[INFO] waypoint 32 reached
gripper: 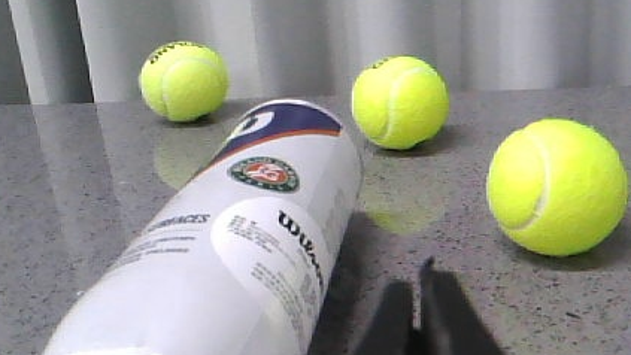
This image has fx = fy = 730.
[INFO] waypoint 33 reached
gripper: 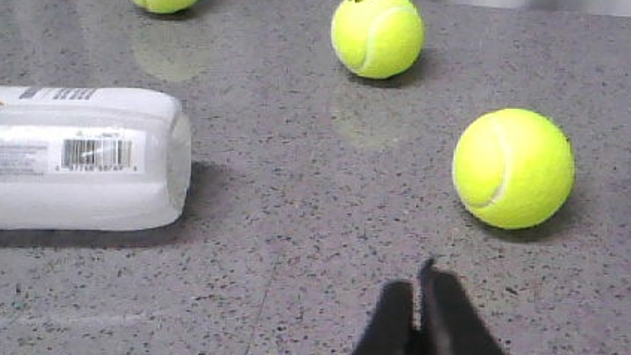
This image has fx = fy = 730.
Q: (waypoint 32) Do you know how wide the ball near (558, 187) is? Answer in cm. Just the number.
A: 6.5
